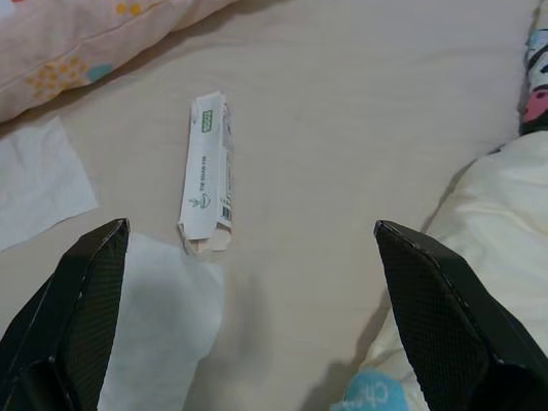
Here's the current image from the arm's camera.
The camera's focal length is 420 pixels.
1. How much jaw opening does the packaging require (centimetres)? No need to be exact. Write numbers in words.
Four centimetres.
2. Need the farther of the sheet at <368, 74> and the packaging from the camera.
The sheet.
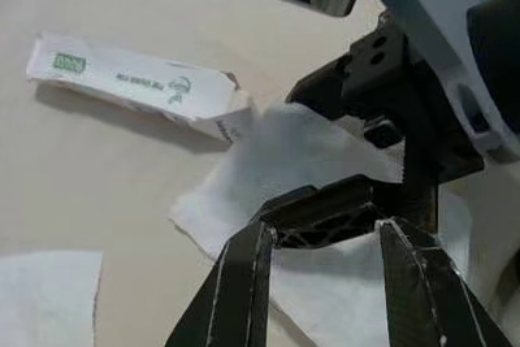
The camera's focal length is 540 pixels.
3. How much jaw opening does the white vape packet require (centimetres)? No need to be exact. Write numbers in words.
Three centimetres.
4. Need the farther of the white vape packet and the white tissue at <328, 291> from the camera.
The white vape packet.
